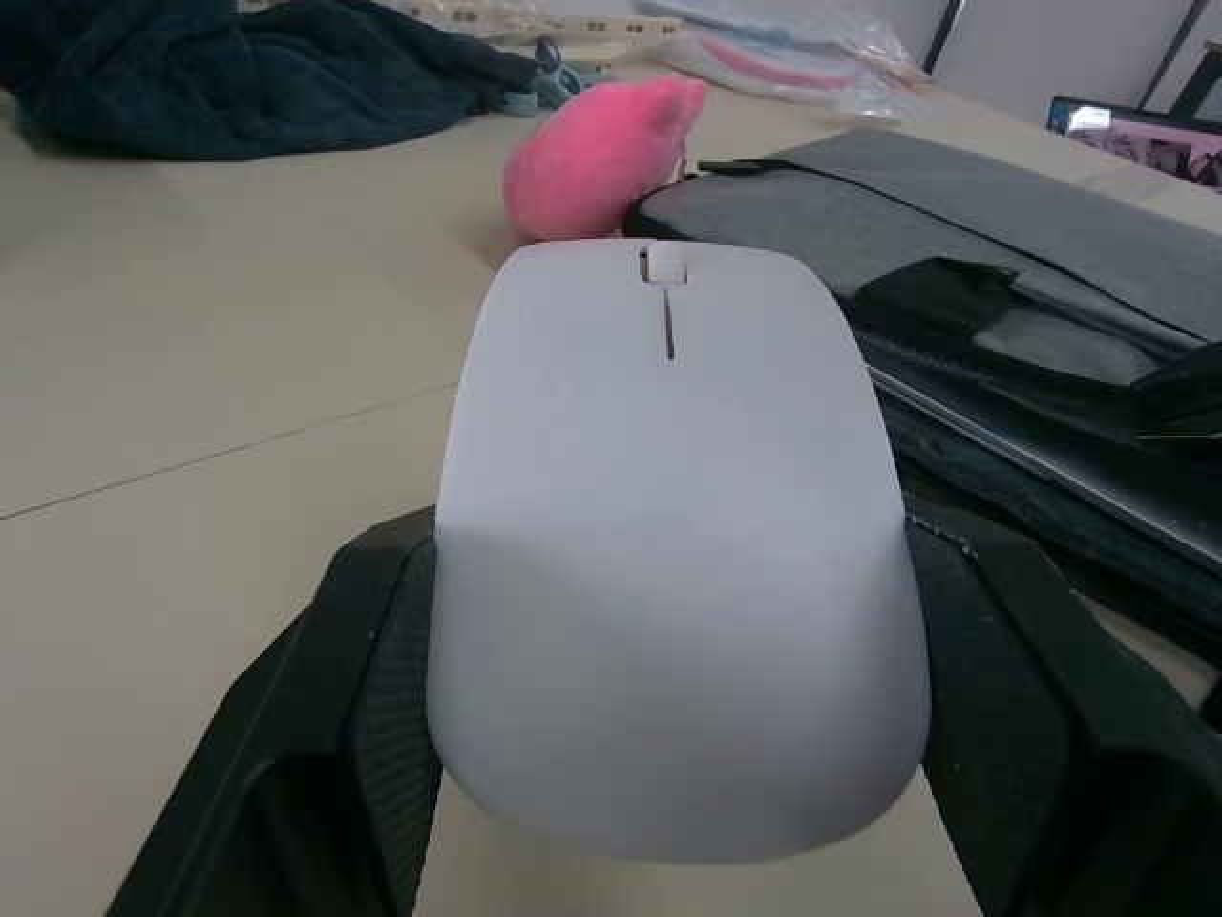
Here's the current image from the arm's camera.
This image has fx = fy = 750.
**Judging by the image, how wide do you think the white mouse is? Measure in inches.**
2.1 in

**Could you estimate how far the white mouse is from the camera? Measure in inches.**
2.9 in

